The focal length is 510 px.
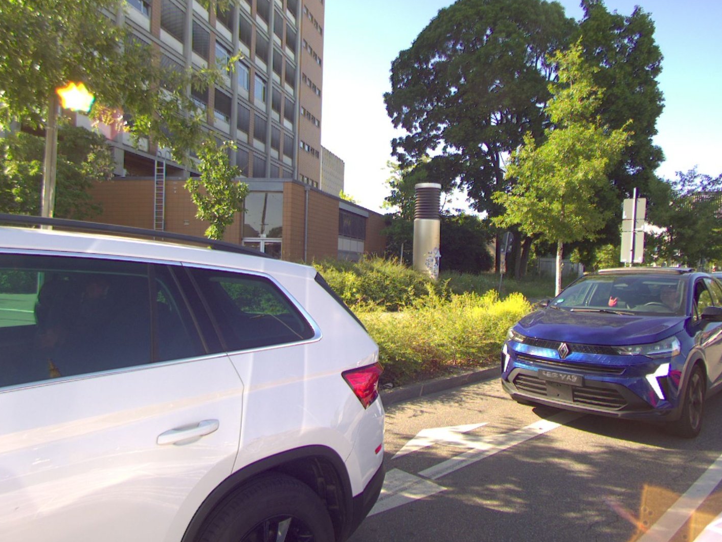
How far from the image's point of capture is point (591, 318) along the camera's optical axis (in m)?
5.42

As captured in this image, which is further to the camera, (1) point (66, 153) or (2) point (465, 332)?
(1) point (66, 153)

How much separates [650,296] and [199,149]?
21.2 feet

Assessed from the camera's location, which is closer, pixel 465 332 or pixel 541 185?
pixel 465 332

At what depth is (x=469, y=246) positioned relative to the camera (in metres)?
42.5

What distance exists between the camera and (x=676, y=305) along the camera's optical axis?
6457 millimetres

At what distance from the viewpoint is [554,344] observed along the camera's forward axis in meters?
5.25

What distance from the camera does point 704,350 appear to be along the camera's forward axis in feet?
16.3

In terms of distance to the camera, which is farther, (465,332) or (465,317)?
(465,317)

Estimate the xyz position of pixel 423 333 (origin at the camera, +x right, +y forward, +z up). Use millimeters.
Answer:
(871, 7306, -856)

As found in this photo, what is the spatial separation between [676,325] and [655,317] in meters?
0.18

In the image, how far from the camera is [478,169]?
1328 inches

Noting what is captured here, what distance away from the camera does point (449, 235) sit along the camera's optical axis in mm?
41466

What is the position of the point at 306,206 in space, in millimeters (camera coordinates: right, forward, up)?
(-2659, 24287, 2972)

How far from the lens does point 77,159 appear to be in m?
21.0

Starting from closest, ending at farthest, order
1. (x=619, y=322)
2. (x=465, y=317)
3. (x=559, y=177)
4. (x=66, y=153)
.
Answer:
(x=619, y=322) < (x=465, y=317) < (x=559, y=177) < (x=66, y=153)

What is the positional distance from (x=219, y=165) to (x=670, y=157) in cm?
2726

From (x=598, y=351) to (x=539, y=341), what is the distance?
1.92 ft

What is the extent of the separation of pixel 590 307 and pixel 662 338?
1.07 m

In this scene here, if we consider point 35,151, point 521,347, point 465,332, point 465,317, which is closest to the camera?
point 521,347

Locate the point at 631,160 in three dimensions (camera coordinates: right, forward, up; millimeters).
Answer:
(15437, 30695, 6076)

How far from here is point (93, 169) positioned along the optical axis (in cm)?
2021

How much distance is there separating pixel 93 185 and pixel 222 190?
7537 millimetres
